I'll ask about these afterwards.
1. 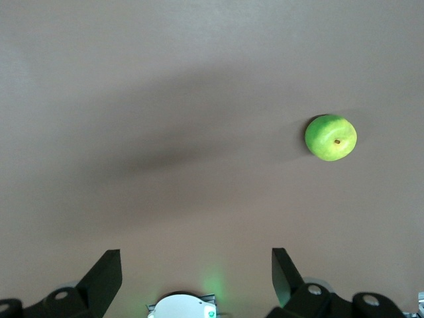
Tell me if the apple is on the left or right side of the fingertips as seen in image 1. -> right
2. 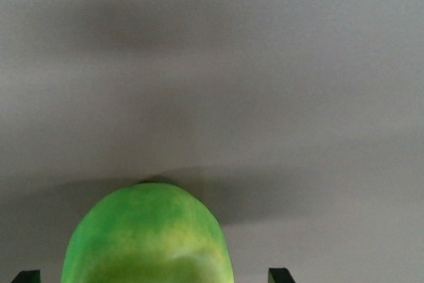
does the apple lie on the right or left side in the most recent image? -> left
